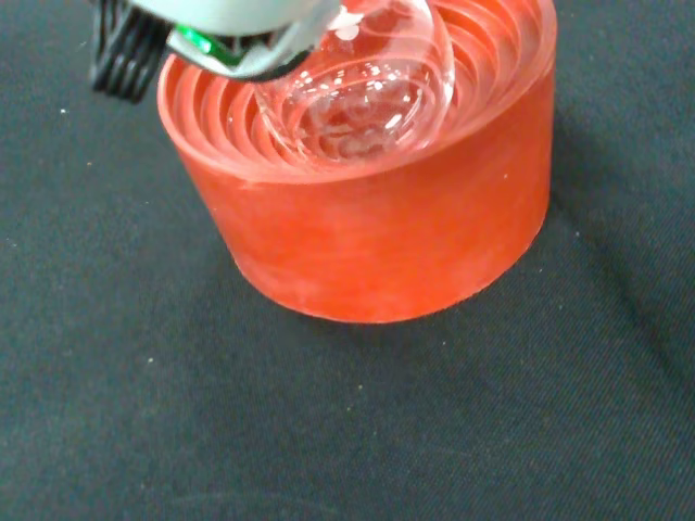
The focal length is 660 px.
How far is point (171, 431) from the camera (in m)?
0.16
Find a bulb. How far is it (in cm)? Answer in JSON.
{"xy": [364, 91], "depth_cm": 15.9}
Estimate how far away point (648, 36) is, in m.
0.22
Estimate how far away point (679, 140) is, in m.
0.19
